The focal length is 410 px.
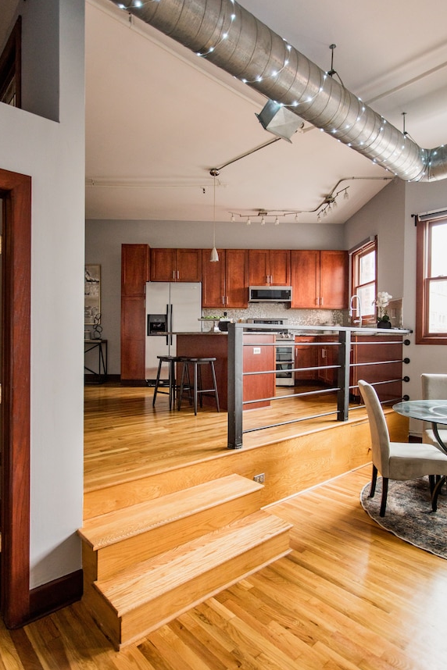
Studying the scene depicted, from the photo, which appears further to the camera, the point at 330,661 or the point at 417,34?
the point at 417,34

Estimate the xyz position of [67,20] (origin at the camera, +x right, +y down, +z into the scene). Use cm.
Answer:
(-77, -156, 206)

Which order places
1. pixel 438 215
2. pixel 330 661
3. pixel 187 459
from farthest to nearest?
pixel 438 215
pixel 187 459
pixel 330 661

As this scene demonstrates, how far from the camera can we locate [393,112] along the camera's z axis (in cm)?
381

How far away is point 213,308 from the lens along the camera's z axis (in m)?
7.41

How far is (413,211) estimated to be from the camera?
503cm

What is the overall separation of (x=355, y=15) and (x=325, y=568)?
3.44 m

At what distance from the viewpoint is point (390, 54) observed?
3027 mm

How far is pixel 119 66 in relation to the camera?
3.18 m

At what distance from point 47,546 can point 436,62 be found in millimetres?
4109

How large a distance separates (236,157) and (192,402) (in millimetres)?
2963

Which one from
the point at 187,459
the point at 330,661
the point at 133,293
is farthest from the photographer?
the point at 133,293

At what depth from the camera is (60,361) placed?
2.08 meters

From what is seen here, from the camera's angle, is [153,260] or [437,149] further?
[153,260]

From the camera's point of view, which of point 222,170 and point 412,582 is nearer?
point 412,582

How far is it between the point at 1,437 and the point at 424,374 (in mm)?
3809

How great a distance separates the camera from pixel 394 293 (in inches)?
210

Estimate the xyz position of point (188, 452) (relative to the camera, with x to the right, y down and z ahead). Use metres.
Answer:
(-0.25, 0.83, 2.92)

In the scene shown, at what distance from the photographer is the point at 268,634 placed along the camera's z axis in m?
1.82

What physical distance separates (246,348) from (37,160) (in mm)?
2799

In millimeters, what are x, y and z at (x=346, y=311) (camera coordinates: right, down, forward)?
(2247, -435, 7503)

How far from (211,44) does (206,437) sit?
2.62 m

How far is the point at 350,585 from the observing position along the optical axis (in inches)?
86.3
